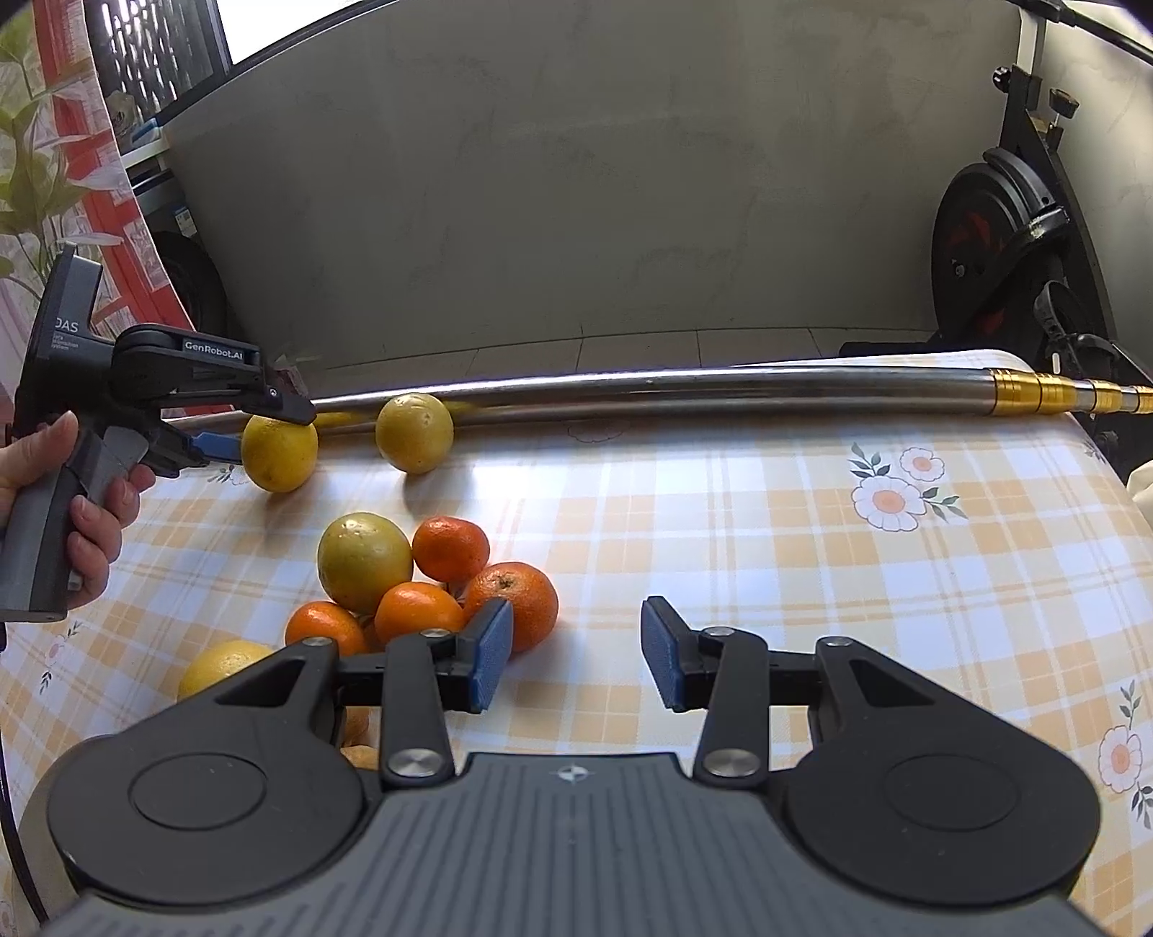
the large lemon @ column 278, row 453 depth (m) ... 0.305
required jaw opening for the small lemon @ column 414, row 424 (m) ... 0.046
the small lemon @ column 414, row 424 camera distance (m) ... 0.293
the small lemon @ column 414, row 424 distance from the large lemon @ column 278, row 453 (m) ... 0.099
